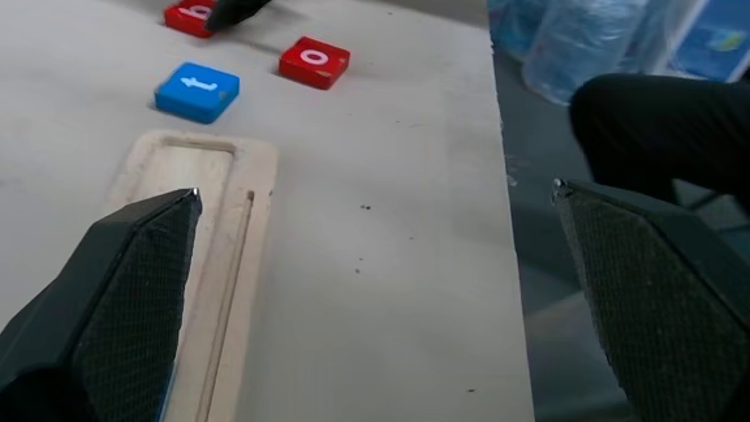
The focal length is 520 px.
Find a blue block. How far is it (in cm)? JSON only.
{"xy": [195, 93], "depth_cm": 23.2}
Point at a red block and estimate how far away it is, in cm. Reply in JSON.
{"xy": [311, 63], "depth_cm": 26.8}
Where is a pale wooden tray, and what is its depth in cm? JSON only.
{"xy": [231, 168], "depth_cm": 21.1}
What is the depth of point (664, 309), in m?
0.07
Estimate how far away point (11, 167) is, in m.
0.20
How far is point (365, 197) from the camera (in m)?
0.21
